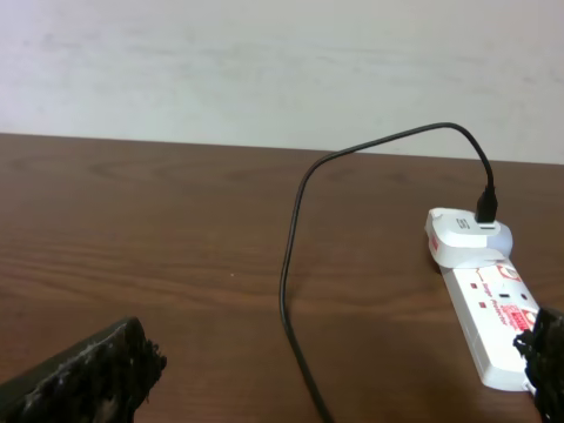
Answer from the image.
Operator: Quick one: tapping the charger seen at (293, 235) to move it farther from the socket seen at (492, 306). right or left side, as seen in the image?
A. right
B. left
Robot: A. right
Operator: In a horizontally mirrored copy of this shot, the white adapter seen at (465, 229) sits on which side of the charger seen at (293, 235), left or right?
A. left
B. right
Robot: A. left
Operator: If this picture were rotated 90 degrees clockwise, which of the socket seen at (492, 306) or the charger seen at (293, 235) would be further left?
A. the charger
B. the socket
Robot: B. the socket
